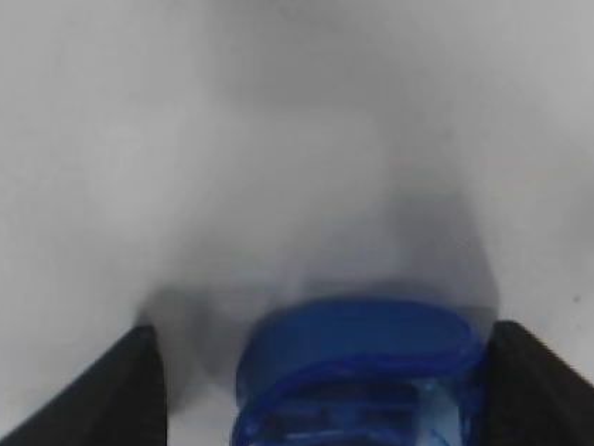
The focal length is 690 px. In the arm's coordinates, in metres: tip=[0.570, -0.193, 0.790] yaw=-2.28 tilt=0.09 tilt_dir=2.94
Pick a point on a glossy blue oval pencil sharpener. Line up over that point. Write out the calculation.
Glossy blue oval pencil sharpener: pixel (359, 394)
Going straight down, the gripper lands at: (317, 343)
Gap right in the picture ≈ 0.005 m
Gap up in the picture ≈ 0.006 m (as if seen from straight overhead; perspective puts the point's pixel below the landing spot)
Picture right, in the arm's axes = (cos(yaw), sin(yaw)) = (cos(-2.28), sin(-2.28)) = (-0.651, -0.759)
Picture up, in the arm's axes = (-sin(yaw), cos(yaw)) = (0.759, -0.651)
Move = gap right * picture right + gap up * picture up = 0.005 * (-0.651, -0.759) + 0.006 * (0.759, -0.651) = (0.001, -0.008) m
Goal = tip + move = (0.570, -0.193) + (0.001, -0.008) = (0.571, -0.201) m
Distance to move = sqrt(0.001^2 + (-0.008)^2) = 0.008 m
Lined up before the move (within 0.02 m)? 0.008 < 0.02, so yes
